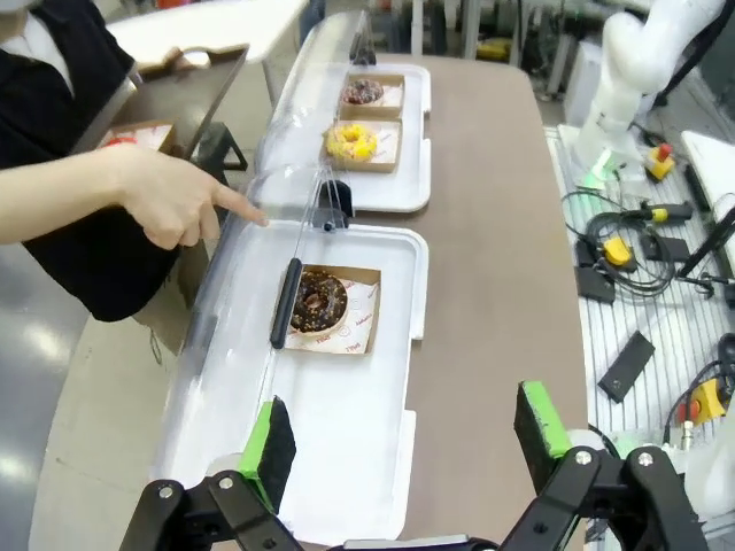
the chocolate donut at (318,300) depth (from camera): 57.6 cm
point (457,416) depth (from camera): 51.7 cm
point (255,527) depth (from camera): 8.3 cm
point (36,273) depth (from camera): 172.7 cm
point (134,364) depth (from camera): 147.8 cm
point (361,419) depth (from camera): 51.2 cm
